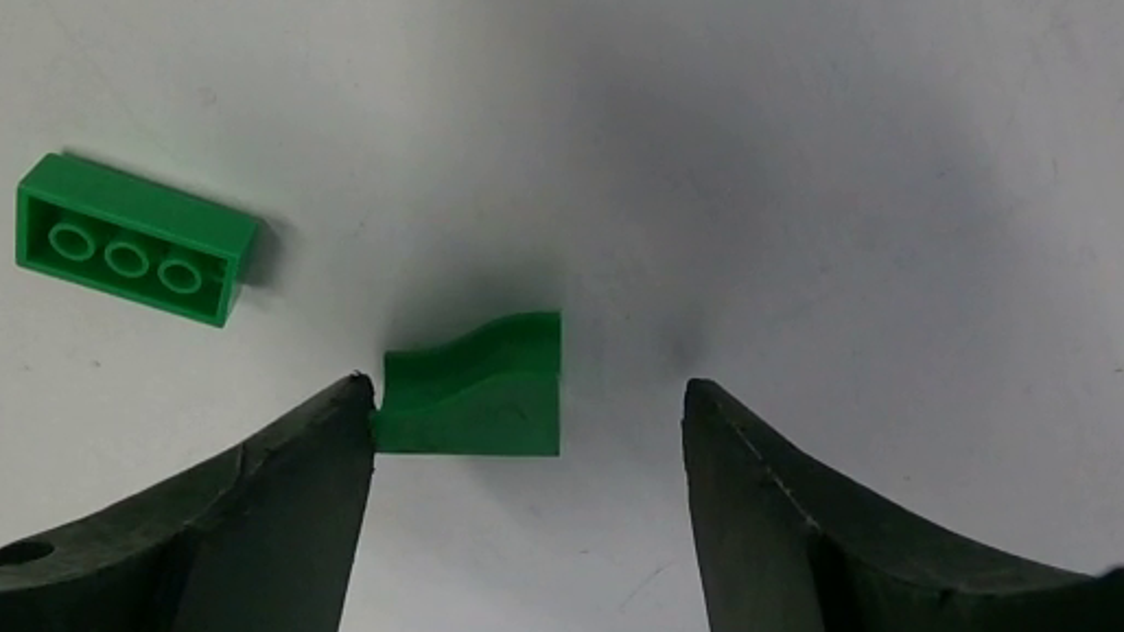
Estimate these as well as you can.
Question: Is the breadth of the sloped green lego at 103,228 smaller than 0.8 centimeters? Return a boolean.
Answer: False

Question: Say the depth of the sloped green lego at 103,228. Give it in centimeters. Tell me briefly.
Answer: The sloped green lego at 103,228 appears at a camera distance of 12.7 centimeters.

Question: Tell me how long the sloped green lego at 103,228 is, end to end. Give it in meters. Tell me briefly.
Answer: Measured end to end, the sloped green lego at 103,228 is approximately 0.032 meters.

